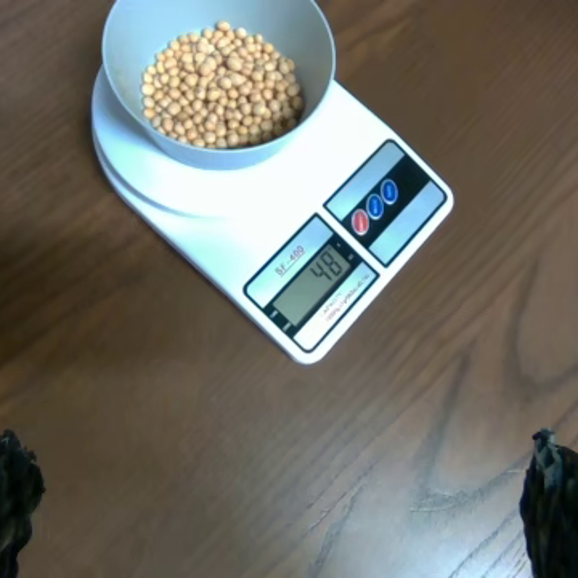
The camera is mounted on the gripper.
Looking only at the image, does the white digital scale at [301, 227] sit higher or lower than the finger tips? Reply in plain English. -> The white digital scale at [301, 227] is higher in the image.
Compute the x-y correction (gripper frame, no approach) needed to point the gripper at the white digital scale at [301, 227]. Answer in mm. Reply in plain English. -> The in-plane displacement from the gripper axis to the white digital scale at [301, 227] amounts to 11 mm to the right and 34 mm down.
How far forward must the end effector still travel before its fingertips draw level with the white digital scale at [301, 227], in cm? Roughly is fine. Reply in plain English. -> Moving straight along its axis, the tool tip reaches the level of the white digital scale at [301, 227] after 23 cm.
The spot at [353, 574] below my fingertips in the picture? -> Yes.
